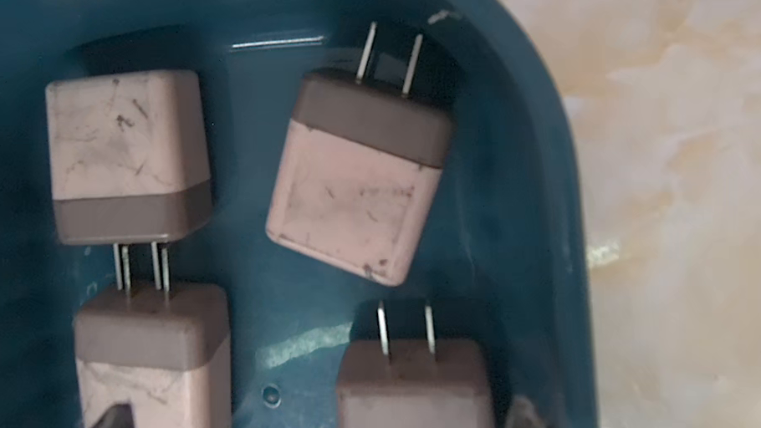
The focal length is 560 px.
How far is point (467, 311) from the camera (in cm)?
17.0
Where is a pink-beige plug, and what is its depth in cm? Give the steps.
Location: (368, 140)
Edge pixels: (290, 124), (441, 172)
Apparent size = sqrt((441 - 290)**2 + (172 - 124)**2) = 158 px
Physical size ~ 4.1 cm
Distance from the camera = focal length * physical size / apparent size = 560 * 4.1 / 158 = 14.5 cm
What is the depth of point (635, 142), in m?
0.157
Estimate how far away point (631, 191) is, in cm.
15.9
